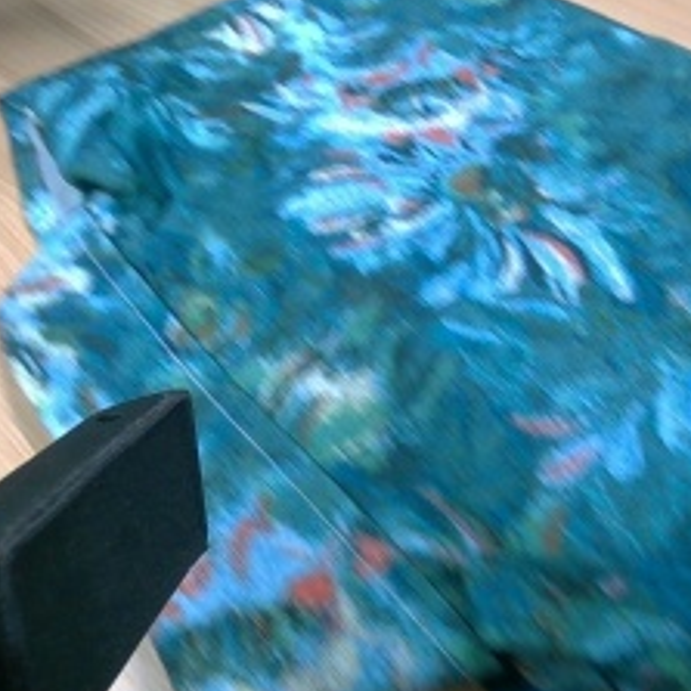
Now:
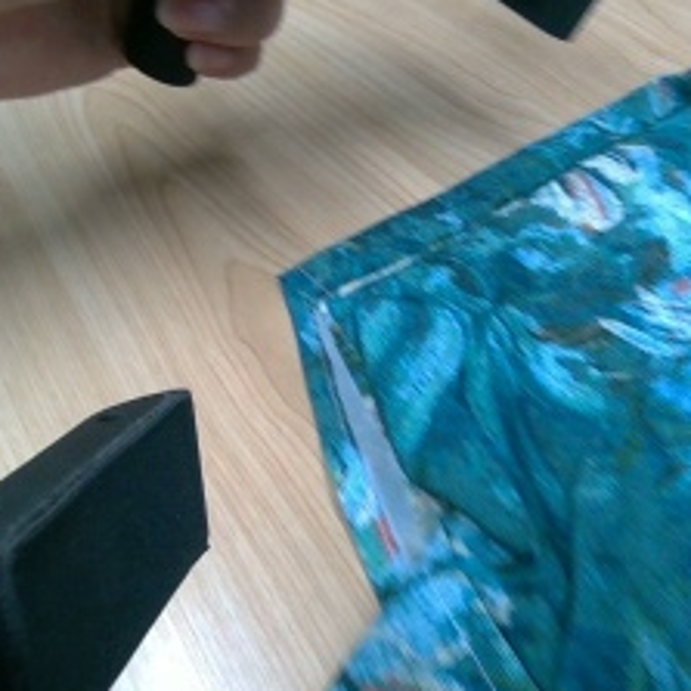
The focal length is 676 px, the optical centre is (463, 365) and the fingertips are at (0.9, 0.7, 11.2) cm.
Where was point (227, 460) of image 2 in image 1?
out of view
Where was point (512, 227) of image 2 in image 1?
[181, 47]
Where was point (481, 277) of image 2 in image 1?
[145, 72]
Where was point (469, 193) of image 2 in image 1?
[159, 35]
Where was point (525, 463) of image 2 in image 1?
[155, 169]
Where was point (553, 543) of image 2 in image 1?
[157, 198]
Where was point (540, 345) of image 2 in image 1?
[194, 120]
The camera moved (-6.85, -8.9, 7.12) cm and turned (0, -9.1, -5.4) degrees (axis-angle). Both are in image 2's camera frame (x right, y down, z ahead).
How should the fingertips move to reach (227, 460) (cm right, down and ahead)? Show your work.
Match in image 1: out of view, so can't triangulate
Depth by eye ≈ 17.1 cm
Right of the camera = (x - centre x) · depth / focal length = (227 - 463) · 17.1 / 676 = -6.0 cm
Down from the camera = (y - centre y) · depth / focal length = (460 - 365) · 17.1 / 676 = 2.4 cm
From the fingertips = (right, down, depth) - fingertips = (-6.0, 2.4, 17.1) - (0.9, 0.7, 11.2) = (-6.9, 1.7, 5.9) cm
Between the fingers? no
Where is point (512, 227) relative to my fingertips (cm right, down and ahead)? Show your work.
Match in image 1: (181, 47)
Lens distortion: small
With the camera's turn undone = (181, 47) rotated by (0, 9.1, 5.4) degrees = (329, 43)
Shift in y = 43 - 227 = -184 px
Pixels from centre = 43 - 365 = -322 px
Depth = (focal length · move down - pixels from centre · move ahead) / shift = (676 · (-8.9) - (-322) · 7.12) / (-184) = (-6016.4 - (-2292.64)) / (-184) = -3723.76 / (-184) = 20.2 cm
Right of the camera = (x - centre x) · depth / focal length = (512 - 463) · 20.2 / 676 = 1.5 cm
Down from the camera = (y - centre y) · depth / focal length = (227 - 365) · 20.2 / 676 = -4.1 cm
From the fingertips = (right, down, depth) - fingertips = (1.5, -4.1, 20.2) - (0.9, 0.7, 11.2) = (0.6, -4.8, 9.0) cm
Between the fingers? no
